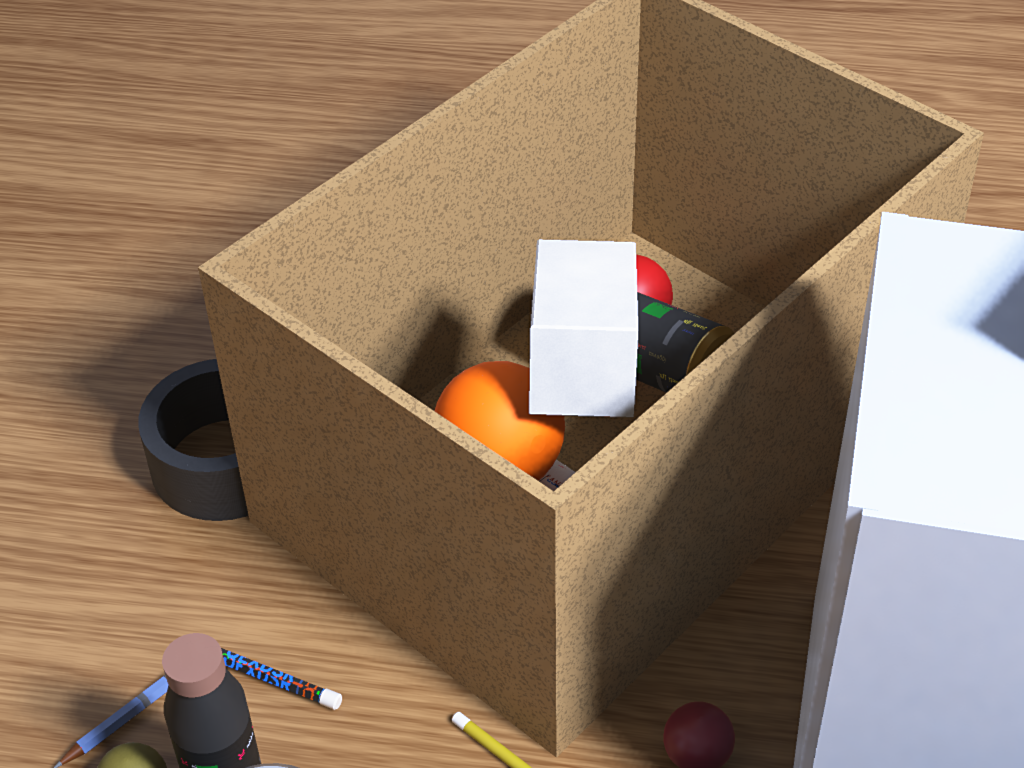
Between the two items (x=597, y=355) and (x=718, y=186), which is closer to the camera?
(x=597, y=355)

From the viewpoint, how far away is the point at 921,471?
726 mm

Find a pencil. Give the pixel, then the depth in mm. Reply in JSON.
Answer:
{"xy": [282, 680], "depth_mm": 1015}

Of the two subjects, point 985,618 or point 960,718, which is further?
point 960,718

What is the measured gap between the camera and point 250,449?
1.043 meters

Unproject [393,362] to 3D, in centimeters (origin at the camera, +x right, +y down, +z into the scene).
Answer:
(-7.7, -1.4, 113.1)

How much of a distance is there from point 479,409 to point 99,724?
28.6cm

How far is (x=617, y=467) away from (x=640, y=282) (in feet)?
1.094

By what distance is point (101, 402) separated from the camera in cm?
118.5

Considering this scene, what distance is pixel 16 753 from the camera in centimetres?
99.5

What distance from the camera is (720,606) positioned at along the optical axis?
1057 mm

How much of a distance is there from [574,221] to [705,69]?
0.485 ft

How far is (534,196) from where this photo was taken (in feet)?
3.814

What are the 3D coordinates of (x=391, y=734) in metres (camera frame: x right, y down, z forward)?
(-0.069, 0.201, 0.999)

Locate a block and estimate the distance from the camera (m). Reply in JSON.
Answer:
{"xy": [584, 329], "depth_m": 0.920}

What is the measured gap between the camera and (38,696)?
102.2 centimetres

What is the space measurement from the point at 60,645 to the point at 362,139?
506 mm

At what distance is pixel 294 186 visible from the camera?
134.0cm

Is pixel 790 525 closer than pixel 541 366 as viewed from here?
No
